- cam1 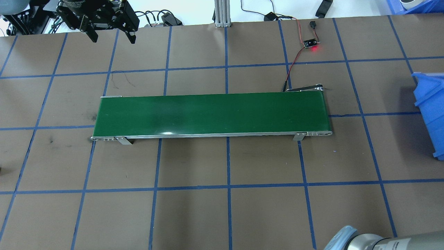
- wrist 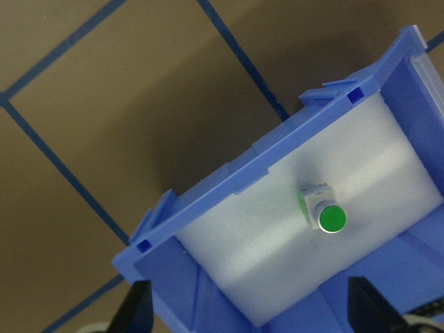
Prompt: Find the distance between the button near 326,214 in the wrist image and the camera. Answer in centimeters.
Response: 31.8 cm

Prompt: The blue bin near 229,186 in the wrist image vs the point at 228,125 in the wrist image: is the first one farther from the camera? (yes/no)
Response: no

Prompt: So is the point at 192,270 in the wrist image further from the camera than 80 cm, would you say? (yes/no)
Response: no

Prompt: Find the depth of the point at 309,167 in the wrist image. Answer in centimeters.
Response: 36.1 cm

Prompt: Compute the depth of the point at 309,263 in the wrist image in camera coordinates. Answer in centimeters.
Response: 38.1 cm

